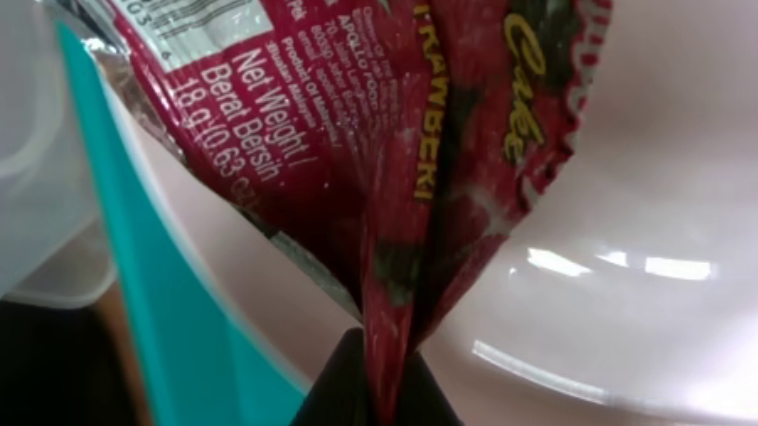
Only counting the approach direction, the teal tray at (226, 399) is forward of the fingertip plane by 3.1 cm.
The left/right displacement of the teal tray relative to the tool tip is 4.0 cm to the left.
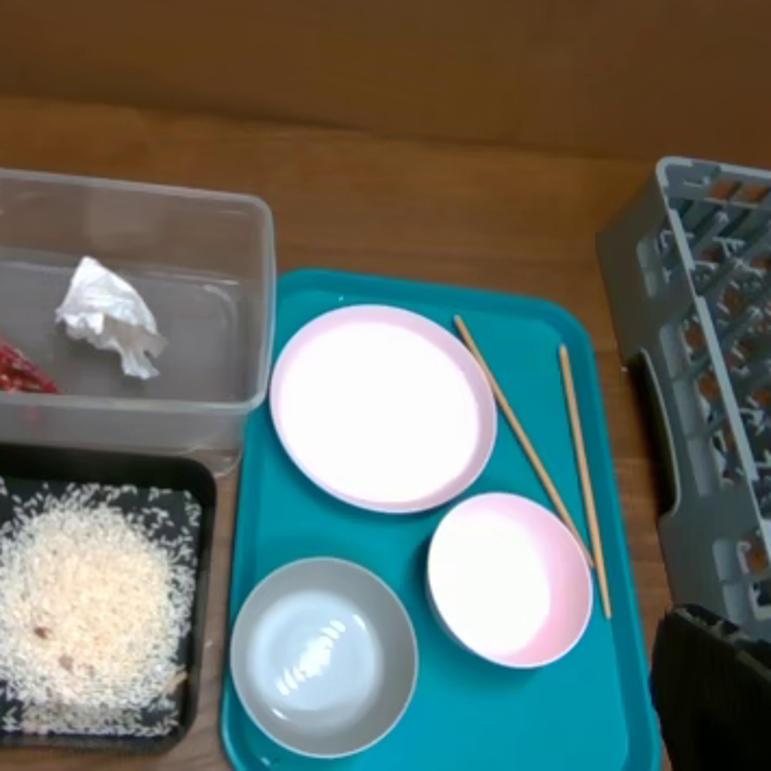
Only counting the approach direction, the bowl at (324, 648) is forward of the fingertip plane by 28.4 cm.
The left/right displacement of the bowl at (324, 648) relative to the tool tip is 0.3 cm to the right.
